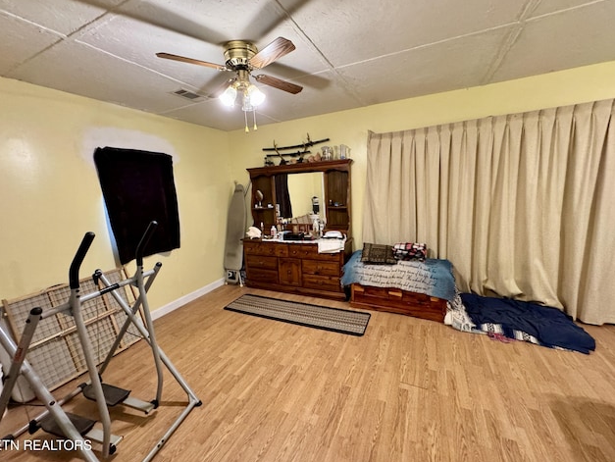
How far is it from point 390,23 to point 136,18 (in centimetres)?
146

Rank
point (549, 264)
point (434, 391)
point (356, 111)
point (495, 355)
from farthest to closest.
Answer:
point (356, 111) → point (549, 264) → point (495, 355) → point (434, 391)

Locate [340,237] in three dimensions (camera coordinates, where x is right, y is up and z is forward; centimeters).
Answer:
(44, -9, 330)

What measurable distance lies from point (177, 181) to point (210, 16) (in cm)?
229

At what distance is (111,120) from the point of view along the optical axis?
8.41 feet

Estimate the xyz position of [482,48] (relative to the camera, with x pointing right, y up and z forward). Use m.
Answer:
(1.31, 1.37, 1.88)

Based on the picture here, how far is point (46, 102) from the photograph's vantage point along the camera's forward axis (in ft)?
6.94

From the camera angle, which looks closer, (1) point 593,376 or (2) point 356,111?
(1) point 593,376

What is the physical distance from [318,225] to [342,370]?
2.02 m

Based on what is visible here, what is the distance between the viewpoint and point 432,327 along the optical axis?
258 centimetres

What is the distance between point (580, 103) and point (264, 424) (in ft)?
12.6

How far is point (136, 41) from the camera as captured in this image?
5.16 feet

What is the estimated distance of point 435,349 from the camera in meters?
2.24

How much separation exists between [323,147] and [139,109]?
2217 mm

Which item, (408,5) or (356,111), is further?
(356,111)

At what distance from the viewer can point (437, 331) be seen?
98.7 inches

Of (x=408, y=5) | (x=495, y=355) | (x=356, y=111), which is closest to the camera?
(x=408, y=5)

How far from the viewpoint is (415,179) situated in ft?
10.1

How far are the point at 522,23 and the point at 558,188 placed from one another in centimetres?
173

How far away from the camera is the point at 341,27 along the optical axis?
155 centimetres

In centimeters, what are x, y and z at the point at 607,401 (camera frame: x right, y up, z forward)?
(198, -112, 165)

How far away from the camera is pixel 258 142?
391 cm

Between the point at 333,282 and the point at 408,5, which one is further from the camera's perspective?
the point at 333,282
